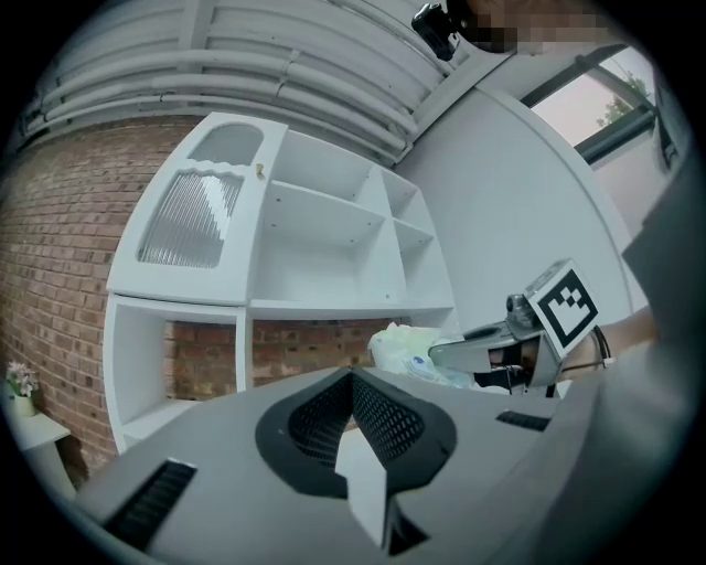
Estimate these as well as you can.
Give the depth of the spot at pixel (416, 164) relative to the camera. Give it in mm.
1222 millimetres.

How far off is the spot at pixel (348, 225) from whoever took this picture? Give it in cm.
59.1 centimetres.

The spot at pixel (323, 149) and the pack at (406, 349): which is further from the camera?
The spot at pixel (323, 149).

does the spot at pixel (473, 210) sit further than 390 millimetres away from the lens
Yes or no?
Yes.

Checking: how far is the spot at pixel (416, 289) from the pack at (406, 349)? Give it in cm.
62.5 centimetres.

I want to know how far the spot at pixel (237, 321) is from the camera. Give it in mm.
257 millimetres.

